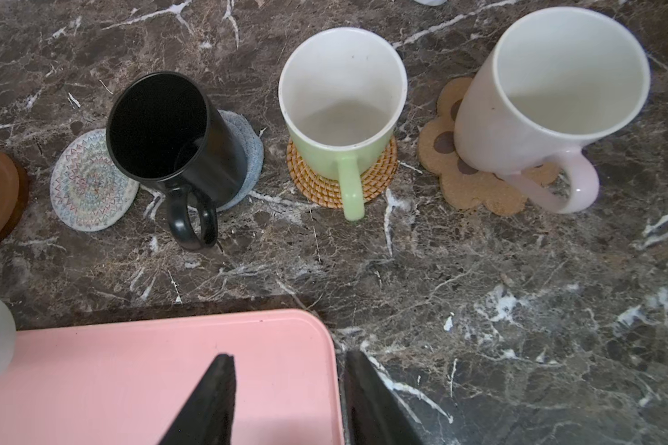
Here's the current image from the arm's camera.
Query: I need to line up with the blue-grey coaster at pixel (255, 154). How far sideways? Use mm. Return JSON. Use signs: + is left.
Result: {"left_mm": 36}
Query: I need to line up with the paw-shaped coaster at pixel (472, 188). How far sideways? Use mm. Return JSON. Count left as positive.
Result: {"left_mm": -162}
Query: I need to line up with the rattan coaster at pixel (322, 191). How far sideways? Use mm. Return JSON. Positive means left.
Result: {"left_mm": -30}
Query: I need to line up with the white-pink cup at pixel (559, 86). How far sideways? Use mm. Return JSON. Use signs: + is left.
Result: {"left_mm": -194}
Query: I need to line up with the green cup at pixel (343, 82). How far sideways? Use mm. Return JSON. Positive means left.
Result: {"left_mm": -41}
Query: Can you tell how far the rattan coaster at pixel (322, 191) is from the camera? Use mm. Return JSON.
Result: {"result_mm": 291}
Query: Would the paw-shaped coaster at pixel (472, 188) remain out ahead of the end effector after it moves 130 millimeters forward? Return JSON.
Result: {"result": true}
